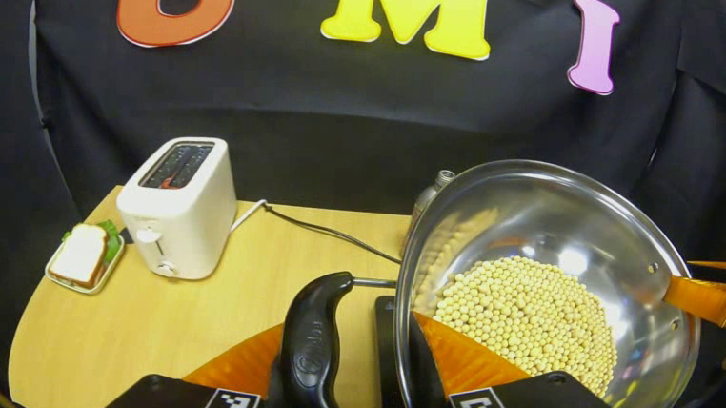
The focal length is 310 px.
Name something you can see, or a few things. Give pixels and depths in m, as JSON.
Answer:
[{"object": "wooden table", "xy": [156, 318], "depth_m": 0.317}, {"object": "shiny steel pot", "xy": [594, 224], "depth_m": 0.197}, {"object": "white toaster", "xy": [180, 205], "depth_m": 0.315}]

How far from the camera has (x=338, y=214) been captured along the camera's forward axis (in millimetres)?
561

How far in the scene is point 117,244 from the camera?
1.223 ft

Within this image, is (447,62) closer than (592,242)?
No

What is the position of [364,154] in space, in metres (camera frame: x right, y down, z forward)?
(0.003, -0.117, 0.633)

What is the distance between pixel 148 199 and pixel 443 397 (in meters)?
0.374

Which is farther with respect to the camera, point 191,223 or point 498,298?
point 191,223

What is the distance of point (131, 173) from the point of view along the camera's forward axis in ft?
1.829

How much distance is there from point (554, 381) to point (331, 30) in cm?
60.0

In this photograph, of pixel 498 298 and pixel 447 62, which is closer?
pixel 498 298

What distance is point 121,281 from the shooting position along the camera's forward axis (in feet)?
1.125

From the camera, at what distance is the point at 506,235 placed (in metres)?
0.209

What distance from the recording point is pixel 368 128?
59.8 cm

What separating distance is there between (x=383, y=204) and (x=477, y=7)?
546mm

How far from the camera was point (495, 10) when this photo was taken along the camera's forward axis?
1.500 ft

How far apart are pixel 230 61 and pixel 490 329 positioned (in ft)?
1.956

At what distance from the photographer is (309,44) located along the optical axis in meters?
0.486

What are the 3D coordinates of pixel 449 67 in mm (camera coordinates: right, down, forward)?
(173, -308, 535)
